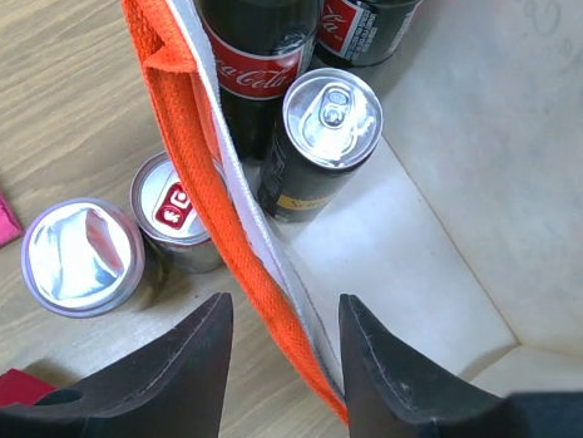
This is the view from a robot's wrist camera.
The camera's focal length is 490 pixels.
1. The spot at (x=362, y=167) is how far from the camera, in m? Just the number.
0.409
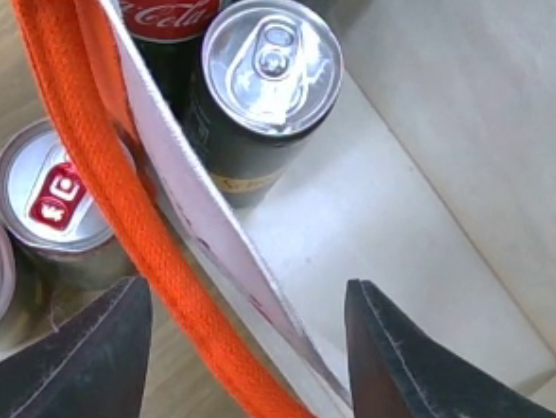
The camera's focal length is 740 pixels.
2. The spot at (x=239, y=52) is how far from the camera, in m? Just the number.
0.274
